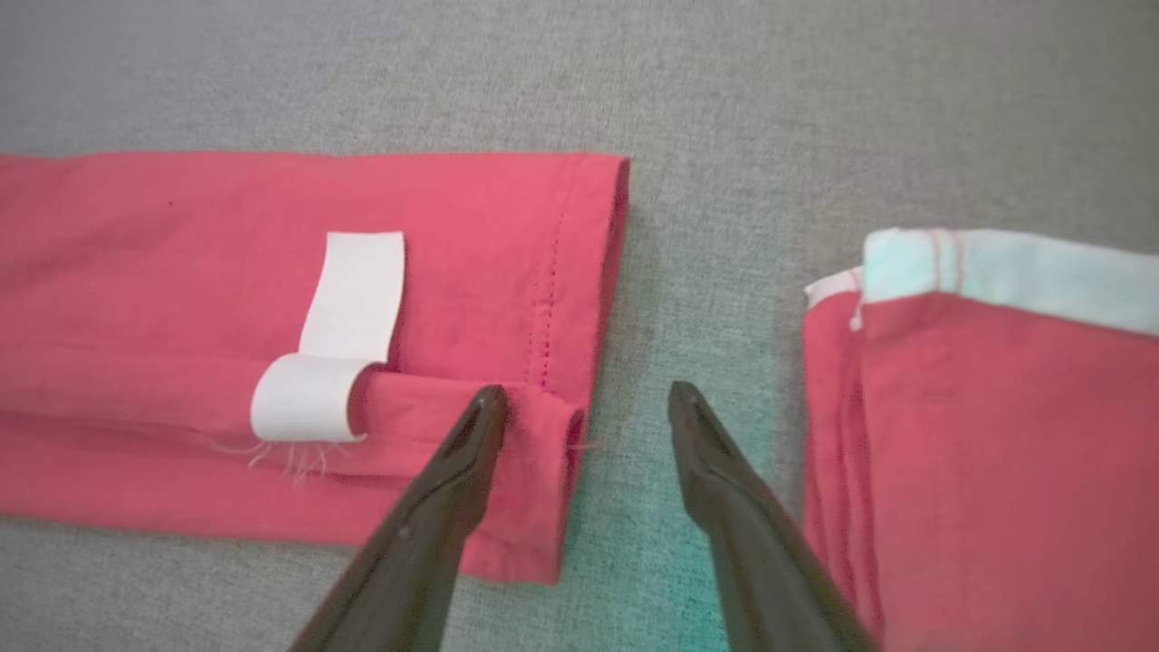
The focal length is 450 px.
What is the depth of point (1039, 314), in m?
0.083
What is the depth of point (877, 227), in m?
0.125
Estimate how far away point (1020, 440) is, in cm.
8.1
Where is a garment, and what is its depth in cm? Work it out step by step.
Position in the image: (163, 245)
Opposite edges: (311, 540), (313, 155)
Size in the image = √((313 − 311)² + (540 − 155)²) = 385 px
Real size ≈ 11.8 cm
Distance = focal length × real size / size in the image = 450 × 11.8 / 385 = 13.8 cm
